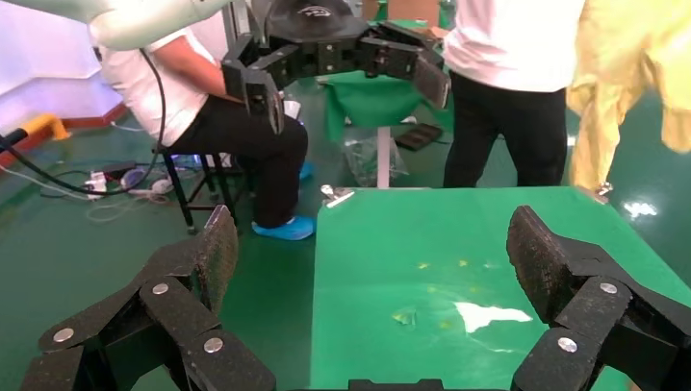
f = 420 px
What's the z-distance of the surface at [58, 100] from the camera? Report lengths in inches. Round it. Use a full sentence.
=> The range from the camera to the surface at [58, 100] is 107 in.
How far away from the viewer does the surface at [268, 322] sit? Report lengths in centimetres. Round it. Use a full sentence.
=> In camera coordinates, the surface at [268, 322] has a depth of 151 cm.
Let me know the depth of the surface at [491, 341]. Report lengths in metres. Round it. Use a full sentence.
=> The estimated depth of the surface at [491, 341] from the camera is 0.60 m.
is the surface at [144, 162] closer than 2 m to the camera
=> no
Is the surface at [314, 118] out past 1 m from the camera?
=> yes
